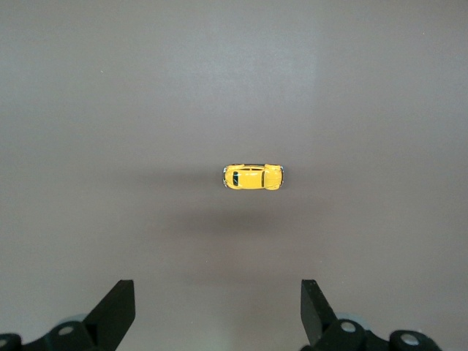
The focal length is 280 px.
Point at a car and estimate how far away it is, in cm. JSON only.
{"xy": [253, 178], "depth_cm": 50.7}
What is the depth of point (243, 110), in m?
0.51
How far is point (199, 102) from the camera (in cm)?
50.7
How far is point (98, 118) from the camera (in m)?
0.51
